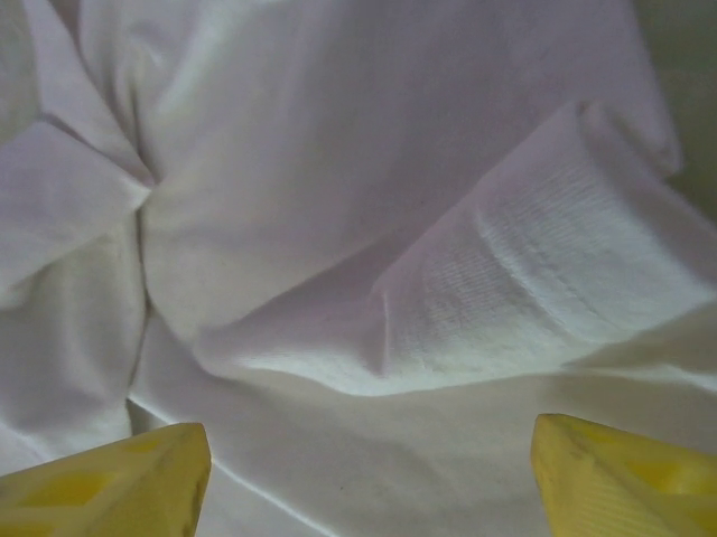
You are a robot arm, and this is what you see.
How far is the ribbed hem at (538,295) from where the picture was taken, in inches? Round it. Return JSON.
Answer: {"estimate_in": 3}
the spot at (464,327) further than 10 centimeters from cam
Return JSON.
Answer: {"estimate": false}
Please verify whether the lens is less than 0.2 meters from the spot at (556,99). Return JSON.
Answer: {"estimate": true}
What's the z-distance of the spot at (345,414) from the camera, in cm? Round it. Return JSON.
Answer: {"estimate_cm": 14}
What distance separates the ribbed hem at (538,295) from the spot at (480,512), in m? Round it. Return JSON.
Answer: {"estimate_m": 0.09}
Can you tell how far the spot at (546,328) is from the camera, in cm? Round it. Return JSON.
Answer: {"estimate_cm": 7}
